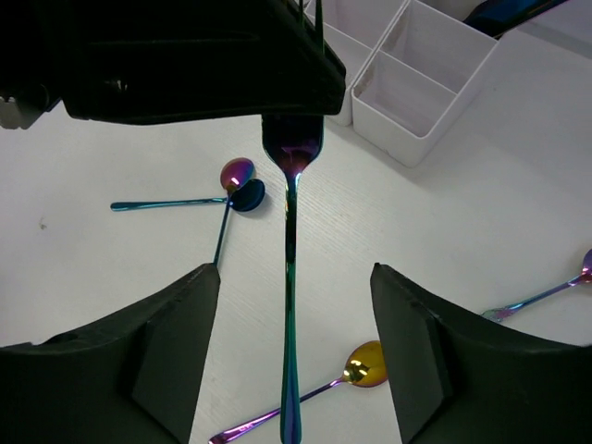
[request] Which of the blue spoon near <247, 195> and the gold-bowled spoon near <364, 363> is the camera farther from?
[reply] the blue spoon
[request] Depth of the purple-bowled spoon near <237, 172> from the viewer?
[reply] 433 mm
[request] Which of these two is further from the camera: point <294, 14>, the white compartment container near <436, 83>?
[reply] the white compartment container near <436, 83>
